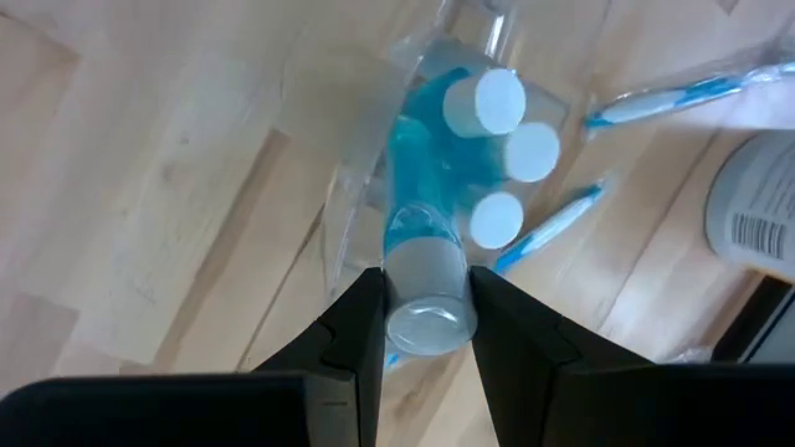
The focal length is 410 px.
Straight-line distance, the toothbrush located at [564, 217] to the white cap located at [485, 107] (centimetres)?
~15.6cm

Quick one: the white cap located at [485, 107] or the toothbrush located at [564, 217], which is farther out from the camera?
The toothbrush

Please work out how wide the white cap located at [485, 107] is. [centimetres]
~2.1cm

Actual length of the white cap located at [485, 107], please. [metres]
~0.029m

